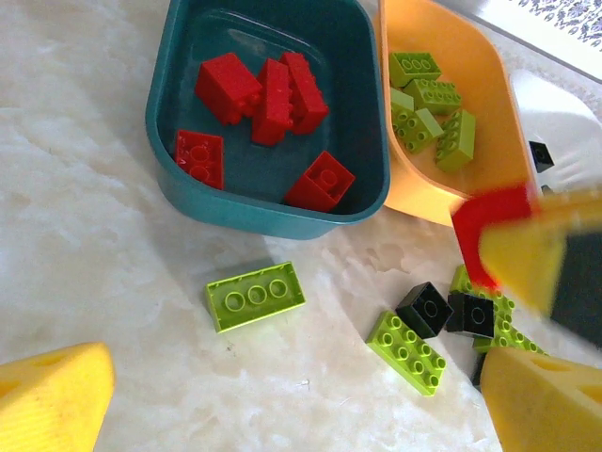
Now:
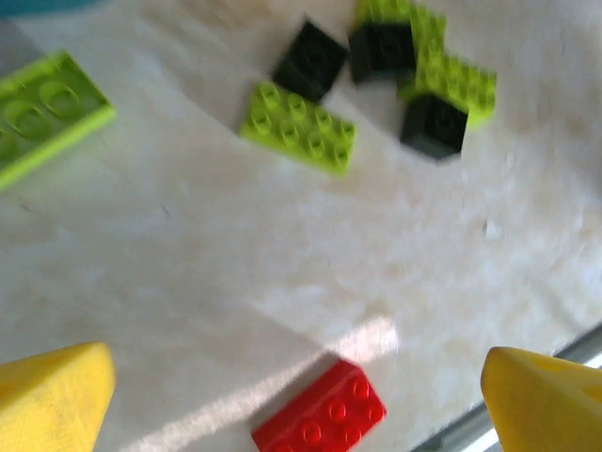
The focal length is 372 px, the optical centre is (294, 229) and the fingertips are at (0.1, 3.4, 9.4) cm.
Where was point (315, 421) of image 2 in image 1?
out of view
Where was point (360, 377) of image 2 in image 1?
out of view
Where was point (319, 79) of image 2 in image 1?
[429, 324]
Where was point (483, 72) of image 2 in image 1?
[540, 349]
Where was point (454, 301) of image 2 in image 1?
out of view
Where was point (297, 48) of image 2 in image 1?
[419, 299]
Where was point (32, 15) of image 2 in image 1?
[278, 238]
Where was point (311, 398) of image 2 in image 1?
out of view
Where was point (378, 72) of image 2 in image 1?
[468, 332]
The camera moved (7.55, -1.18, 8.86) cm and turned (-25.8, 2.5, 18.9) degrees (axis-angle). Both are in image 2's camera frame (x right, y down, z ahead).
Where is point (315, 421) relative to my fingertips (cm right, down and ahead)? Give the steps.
In image 1: out of view, so can't triangulate
Depth by eye ~ 17.7 cm
Right of the camera ~ 1.0 cm
Down from the camera ~ 9.3 cm
Offset = (right, down, depth) - fingertips = (1.0, 9.3, 17.7) - (0.1, 3.4, 9.4) = (0.9, 5.9, 8.3) cm
Would the fingertips close on that exact spot? no
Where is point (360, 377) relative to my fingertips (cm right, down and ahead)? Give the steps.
In image 1: out of view, so can't triangulate
Depth by eye ~ 19.0 cm
Right of the camera = (x - centre x) * depth / focal length = (360 - 294) * 19.0 / 372 = 3.4 cm
Down from the camera = (y - centre y) * depth / focal length = (377 - 229) * 19.0 / 372 = 7.6 cm
Offset = (right, down, depth) - fingertips = (3.4, 7.6, 19.0) - (0.1, 3.4, 9.4) = (3.3, 4.2, 9.6) cm
Would the fingertips close on that exact spot? no
